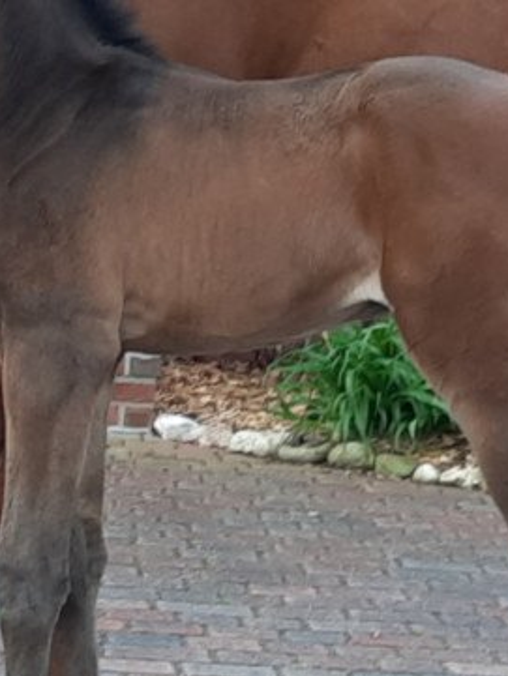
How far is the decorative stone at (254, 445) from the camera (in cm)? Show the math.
Edges: (227, 443), (284, 444)
True span: about 25.8 cm
Span in pixels = sqrt((284 - 227)^2 + (444 - 443)^2) = 57 px
Focal length: about 1970 px
Depth = focal length * true span / span in pixels = 1970 * 25.8 / 57 = 891.7 cm
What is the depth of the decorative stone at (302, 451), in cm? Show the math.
Edges: (276, 452), (328, 453)
True span: about 23.6 cm
Span in pixels = sqrt((328 - 276)^2 + (453 - 452)^2) = 52 px
Depth = focal length * true span / span in pixels = 1970 * 23.6 / 52 = 894.1 cm
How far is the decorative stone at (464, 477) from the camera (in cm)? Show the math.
Edges: (438, 479), (483, 483)
True span: about 20.0 cm
Span in pixels = sqrt((483 - 438)^2 + (483 - 479)^2) = 45 px
Depth = focal length * true span / span in pixels = 1970 * 20.0 / 45 = 875.6 cm
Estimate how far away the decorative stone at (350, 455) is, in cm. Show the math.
Edges: (327, 455), (375, 457)
True span: about 21.6 cm
Span in pixels = sqrt((375 - 327)^2 + (457 - 455)^2) = 48 px
Depth = focal length * true span / span in pixels = 1970 * 21.6 / 48 = 886.5 cm
